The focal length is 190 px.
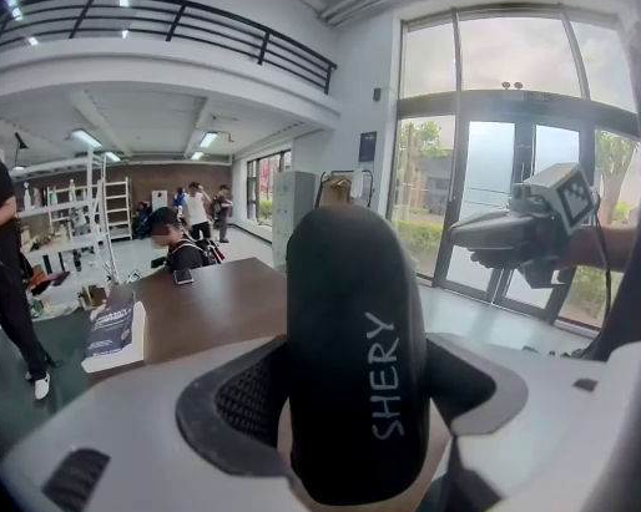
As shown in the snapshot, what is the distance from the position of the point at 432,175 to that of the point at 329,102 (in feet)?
6.613

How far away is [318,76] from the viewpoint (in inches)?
97.91

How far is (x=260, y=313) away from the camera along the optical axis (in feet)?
2.161

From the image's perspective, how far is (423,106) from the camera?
192.8 cm

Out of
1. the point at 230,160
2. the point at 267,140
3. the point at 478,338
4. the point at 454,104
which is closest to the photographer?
the point at 478,338

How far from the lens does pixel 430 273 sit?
244.7 cm

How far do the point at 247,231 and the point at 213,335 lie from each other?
251.62 inches

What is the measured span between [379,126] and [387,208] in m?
1.251

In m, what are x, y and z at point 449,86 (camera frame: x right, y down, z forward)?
(1.643, -2.310, 1.589)

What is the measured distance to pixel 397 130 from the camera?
2.325m

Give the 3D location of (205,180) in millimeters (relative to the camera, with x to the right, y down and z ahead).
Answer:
(-4007, -2501, 5829)

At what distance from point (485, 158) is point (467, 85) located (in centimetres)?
108.2

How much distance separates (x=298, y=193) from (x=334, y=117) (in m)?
1.487

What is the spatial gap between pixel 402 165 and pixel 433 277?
1.740 m

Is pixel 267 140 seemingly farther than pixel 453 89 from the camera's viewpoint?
Yes

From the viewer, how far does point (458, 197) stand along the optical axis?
6.252 feet

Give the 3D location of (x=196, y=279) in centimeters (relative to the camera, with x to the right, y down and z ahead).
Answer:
(-60.1, 11.8, 85.9)

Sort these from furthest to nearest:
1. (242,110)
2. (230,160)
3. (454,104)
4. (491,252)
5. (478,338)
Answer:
(230,160), (242,110), (454,104), (478,338), (491,252)

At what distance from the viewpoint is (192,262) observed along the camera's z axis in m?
1.207

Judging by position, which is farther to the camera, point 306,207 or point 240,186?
point 240,186

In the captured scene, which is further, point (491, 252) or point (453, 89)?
point (453, 89)

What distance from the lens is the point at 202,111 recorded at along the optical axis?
2326 millimetres

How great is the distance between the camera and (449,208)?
79.34 inches
